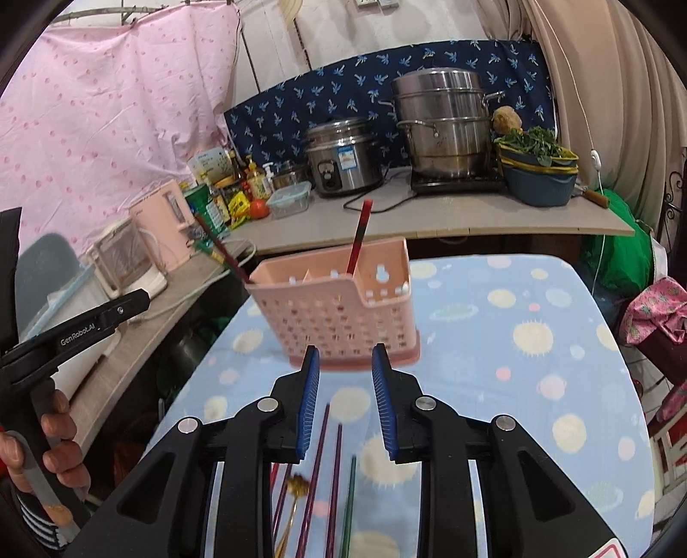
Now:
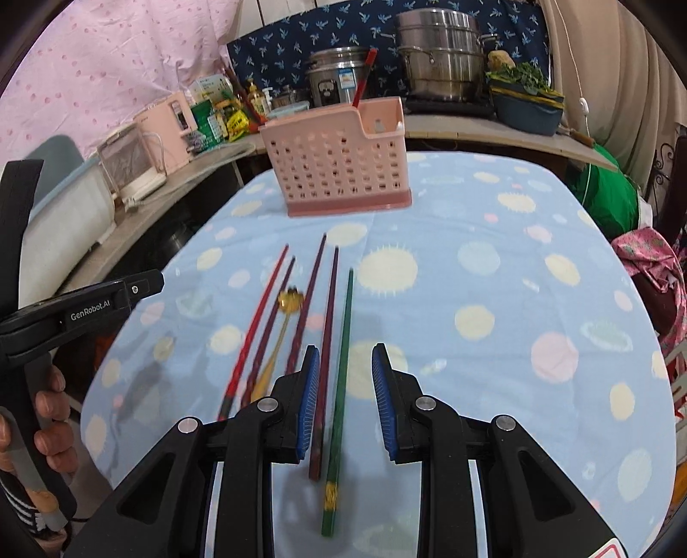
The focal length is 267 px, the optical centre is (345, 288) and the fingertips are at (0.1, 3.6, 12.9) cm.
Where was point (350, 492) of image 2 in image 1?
out of view
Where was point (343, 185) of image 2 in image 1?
[344, 347]
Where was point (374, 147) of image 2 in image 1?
[375, 314]
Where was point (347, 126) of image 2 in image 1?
[343, 293]
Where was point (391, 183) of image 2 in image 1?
[397, 344]
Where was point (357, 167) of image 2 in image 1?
[358, 332]
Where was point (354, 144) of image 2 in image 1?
[352, 312]
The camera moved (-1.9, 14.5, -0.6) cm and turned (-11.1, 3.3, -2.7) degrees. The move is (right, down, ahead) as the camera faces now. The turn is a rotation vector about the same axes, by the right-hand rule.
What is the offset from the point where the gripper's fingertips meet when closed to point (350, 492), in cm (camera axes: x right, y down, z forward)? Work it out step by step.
In image 1: out of view, so can't triangulate
Depth by eye ≈ 13.4 cm
Right of the camera ≈ 0.3 cm
Down from the camera ≈ 13.0 cm
Offset = (right, down, depth) - fingertips = (0.3, 13.0, 13.4) - (0.1, 3.6, 12.9) = (0.2, 9.4, 0.5) cm
Between the fingers? no
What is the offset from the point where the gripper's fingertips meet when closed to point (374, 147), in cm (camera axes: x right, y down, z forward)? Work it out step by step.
In image 1: (375, 314)
Lens distortion: too large to triangulate
Depth by eye ≈ 29.2 cm
Right of the camera ≈ 3.6 cm
Down from the camera ≈ -17.2 cm
Offset = (right, down, depth) - fingertips = (3.6, -17.2, 29.2) - (0.1, 3.6, 12.9) = (3.5, -20.8, 16.3) cm
Between the fingers? no
